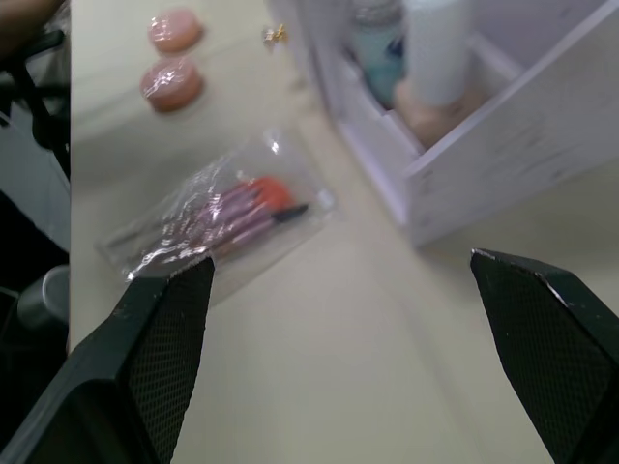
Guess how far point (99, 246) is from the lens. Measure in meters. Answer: 0.275m.
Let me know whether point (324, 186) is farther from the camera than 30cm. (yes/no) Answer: No.
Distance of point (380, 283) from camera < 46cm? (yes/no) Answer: Yes.
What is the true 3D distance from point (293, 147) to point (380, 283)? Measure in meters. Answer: 0.122m.
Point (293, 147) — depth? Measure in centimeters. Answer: 27.5cm.
